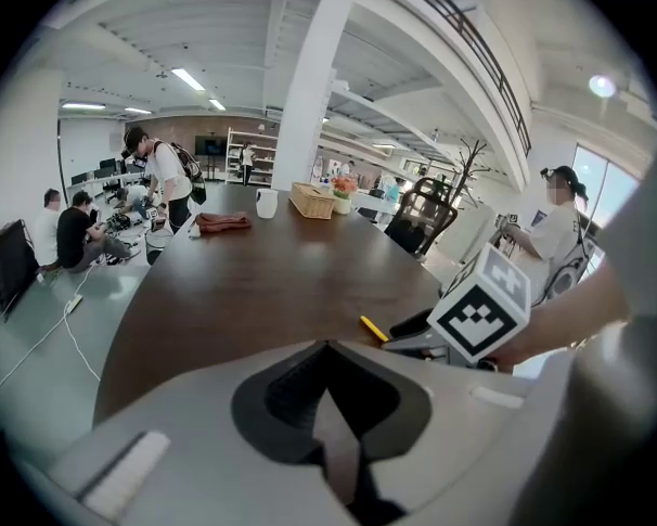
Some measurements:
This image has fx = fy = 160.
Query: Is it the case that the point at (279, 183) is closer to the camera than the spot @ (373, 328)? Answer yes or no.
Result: no
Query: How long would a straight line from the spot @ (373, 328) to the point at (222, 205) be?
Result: 66.2 centimetres
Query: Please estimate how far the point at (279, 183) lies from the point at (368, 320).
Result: 107.6 centimetres
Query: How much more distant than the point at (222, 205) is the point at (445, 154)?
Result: 81.9 centimetres
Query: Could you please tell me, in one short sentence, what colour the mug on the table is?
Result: The mug is white.
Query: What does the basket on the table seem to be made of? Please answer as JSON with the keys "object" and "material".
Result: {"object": "basket", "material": "woven wicker or a similar fibre"}
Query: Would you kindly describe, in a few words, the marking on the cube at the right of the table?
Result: Black-and-white blocky, pixel-like marker patterns
